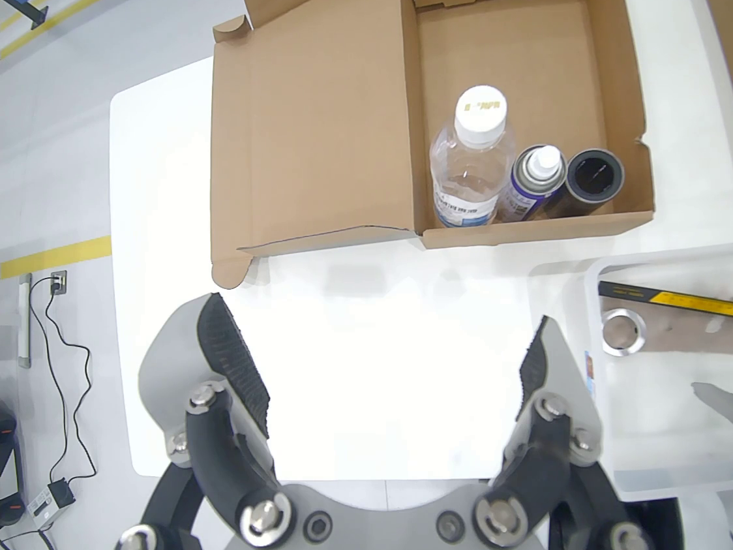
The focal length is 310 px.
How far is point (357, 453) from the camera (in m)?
0.382
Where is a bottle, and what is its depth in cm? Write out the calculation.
Pixel: (470, 157)
Edges: (430, 156), (515, 156)
Apparent size = 515 - 430 = 85 px
True size ≈ 6.4 cm
Depth = focal length · true size / apparent size = 310 · 6.4 / 85 = 23.3 cm
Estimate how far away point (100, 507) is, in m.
1.328
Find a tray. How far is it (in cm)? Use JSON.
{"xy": [691, 254], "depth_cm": 31.1}
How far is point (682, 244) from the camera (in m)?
0.319
